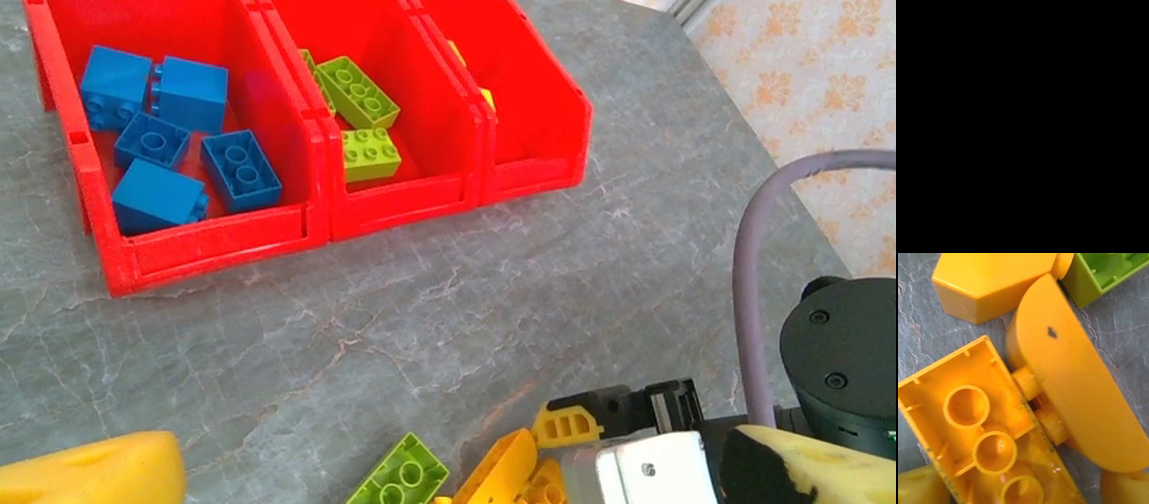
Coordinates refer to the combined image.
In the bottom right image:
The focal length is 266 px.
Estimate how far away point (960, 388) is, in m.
0.074
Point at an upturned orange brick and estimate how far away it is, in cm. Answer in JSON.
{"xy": [989, 447], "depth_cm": 7.7}
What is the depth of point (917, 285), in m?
0.097
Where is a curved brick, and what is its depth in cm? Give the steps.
Location: (1078, 399)
Opposite edges: (1020, 303), (1119, 471)
Apparent size = √((1119 − 1020)² + (471 − 303)²) = 195 px
Actual size ≈ 5.4 cm
Depth = focal length × actual size / apparent size = 266 × 5.4 / 195 = 7.4 cm
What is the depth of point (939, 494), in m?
0.081
